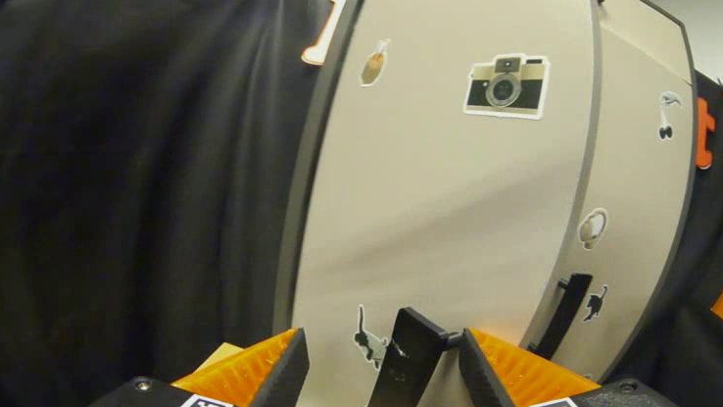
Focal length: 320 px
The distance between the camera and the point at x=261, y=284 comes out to 77 cm.
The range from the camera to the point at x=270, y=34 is 68 cm.
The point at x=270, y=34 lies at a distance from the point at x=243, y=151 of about 35 cm.
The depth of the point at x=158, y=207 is 59 cm.
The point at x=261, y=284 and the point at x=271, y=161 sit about 36 cm from each other.
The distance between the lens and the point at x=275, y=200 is 75 cm.
